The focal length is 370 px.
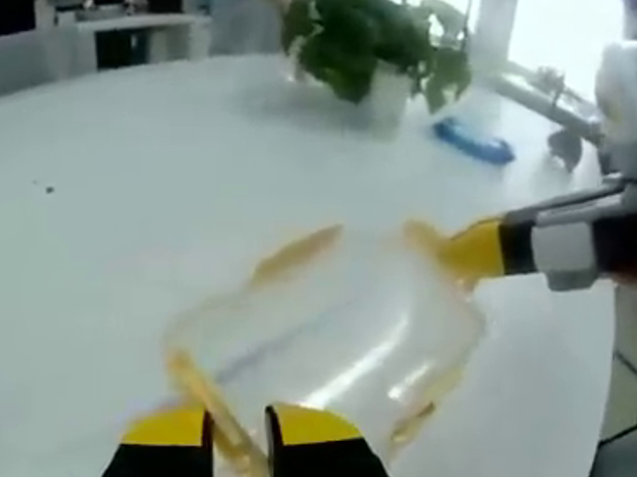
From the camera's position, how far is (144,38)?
7.378 ft

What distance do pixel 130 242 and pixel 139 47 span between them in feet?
9.043

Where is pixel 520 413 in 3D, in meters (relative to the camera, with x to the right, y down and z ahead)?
(0.165, 0.131, 0.232)

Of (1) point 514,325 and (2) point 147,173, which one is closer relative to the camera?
(1) point 514,325

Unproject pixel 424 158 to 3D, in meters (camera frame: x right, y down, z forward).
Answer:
(0.184, -0.133, 0.596)

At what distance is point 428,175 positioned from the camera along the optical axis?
0.541 m

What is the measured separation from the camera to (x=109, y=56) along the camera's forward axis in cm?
219.6

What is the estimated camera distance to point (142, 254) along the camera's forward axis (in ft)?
0.951

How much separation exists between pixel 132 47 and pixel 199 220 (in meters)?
2.757

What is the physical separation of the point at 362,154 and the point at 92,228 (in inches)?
15.48

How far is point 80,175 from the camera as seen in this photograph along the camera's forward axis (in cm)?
37.3

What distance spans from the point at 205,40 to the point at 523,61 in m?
3.455

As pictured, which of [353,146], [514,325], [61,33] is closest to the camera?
[514,325]

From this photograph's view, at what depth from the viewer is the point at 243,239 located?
334mm

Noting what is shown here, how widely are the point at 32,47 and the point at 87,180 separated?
61.0 centimetres

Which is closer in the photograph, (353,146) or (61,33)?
(353,146)

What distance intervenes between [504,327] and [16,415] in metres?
0.389

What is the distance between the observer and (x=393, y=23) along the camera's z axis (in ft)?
1.822

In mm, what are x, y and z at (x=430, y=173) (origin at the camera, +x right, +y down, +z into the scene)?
(175, -98, 546)

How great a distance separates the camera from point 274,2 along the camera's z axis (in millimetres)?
1188

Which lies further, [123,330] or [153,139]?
[153,139]

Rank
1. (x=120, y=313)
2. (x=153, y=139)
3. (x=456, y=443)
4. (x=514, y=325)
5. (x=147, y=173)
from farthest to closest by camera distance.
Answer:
(x=153, y=139) → (x=147, y=173) → (x=514, y=325) → (x=120, y=313) → (x=456, y=443)

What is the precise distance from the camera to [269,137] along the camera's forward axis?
0.544 meters
